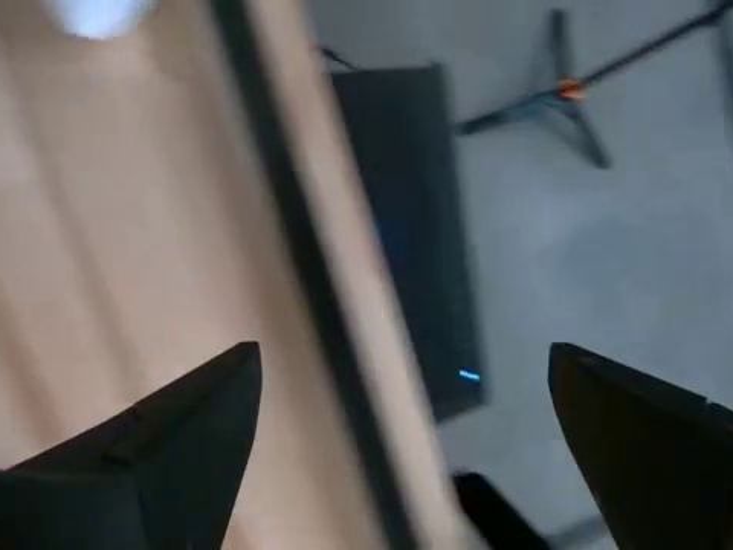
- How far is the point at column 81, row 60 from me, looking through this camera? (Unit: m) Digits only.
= 0.228
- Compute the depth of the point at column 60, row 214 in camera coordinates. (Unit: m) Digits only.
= 0.229
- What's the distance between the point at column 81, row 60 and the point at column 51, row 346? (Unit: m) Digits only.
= 0.134
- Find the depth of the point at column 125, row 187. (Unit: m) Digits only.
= 0.234
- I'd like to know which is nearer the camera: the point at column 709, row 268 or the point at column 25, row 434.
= point at column 25, row 434
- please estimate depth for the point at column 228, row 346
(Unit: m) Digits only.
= 0.248
